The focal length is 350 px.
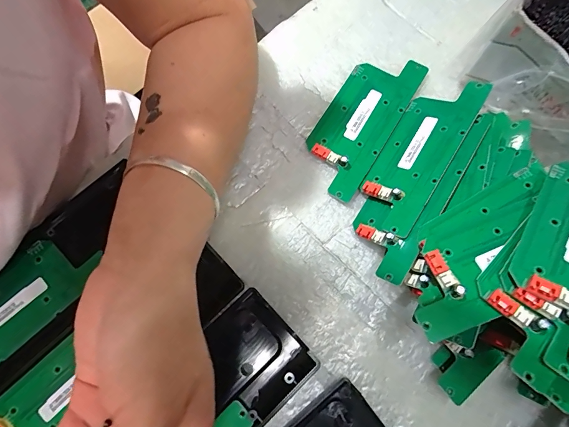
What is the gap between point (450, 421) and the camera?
0.236 m

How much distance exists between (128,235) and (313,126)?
172 millimetres

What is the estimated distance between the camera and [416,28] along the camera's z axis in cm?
31.3

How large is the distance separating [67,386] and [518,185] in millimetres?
321

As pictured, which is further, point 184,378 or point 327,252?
point 327,252

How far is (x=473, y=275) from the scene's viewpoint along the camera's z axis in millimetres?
204

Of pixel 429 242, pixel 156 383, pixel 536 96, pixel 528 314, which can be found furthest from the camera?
pixel 536 96

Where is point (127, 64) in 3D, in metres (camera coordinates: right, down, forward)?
(-0.203, -0.193, 0.460)

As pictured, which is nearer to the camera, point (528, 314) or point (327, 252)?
point (528, 314)

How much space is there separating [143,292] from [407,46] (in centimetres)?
28.7

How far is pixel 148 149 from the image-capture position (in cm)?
19.9

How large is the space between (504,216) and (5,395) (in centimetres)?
33.5

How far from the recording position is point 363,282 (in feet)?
0.844

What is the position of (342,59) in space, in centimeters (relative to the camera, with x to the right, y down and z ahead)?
(5.0, -13.2, 30.3)

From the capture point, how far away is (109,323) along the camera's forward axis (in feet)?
0.494

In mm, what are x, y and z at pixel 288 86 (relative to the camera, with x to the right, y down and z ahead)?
(3, -106, 297)

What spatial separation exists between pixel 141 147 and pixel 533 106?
268 mm

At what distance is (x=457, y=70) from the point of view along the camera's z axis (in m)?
0.293

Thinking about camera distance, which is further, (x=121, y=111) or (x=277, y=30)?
(x=121, y=111)

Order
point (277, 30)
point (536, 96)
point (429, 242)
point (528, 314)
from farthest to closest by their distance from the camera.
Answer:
1. point (277, 30)
2. point (536, 96)
3. point (429, 242)
4. point (528, 314)

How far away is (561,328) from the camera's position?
0.601 feet

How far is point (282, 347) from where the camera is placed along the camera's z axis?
24.2 centimetres

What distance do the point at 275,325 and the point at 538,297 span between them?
6.05 inches
